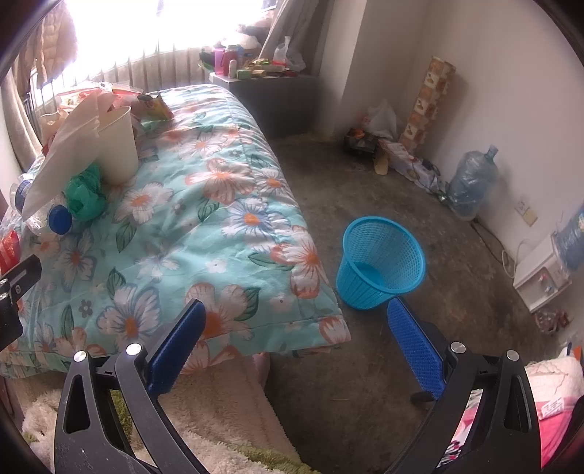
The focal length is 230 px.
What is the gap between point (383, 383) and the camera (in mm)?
565

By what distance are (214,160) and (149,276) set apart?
0.171 m

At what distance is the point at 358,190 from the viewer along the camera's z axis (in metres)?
1.126

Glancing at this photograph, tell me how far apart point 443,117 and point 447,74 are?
37.7 cm

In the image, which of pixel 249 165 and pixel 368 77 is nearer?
pixel 249 165

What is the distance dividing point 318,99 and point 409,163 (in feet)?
2.484

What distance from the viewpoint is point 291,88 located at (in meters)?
1.093

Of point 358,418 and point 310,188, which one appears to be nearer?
point 358,418

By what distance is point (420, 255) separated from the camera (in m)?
0.583

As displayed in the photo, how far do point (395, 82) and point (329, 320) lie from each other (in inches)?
68.87

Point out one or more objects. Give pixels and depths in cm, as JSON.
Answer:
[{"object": "blue basket", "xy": [381, 268], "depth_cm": 76.4}]

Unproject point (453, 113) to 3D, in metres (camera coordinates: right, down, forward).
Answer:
(1.083, -0.881, 1.086)

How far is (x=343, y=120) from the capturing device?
1.352 metres

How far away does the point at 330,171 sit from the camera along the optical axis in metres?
1.179

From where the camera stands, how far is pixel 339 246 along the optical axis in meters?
0.871

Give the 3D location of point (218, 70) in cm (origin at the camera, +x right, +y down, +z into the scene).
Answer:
(-44.9, -97.8, 96.3)

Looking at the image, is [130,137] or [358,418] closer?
[130,137]

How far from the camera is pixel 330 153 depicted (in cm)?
131.2
